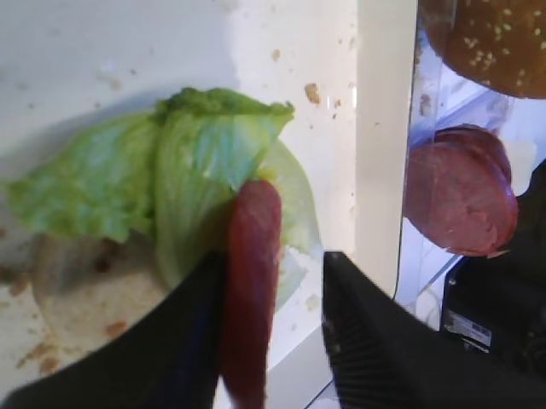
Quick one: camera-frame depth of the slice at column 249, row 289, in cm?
About 10 cm
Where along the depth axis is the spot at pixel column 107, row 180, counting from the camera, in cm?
About 10 cm
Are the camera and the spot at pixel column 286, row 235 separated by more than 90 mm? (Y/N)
Y
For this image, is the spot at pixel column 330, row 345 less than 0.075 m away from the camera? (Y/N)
N
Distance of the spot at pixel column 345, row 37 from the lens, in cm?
About 18 cm
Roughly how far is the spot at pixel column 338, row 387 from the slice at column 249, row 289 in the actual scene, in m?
About 0.03 m
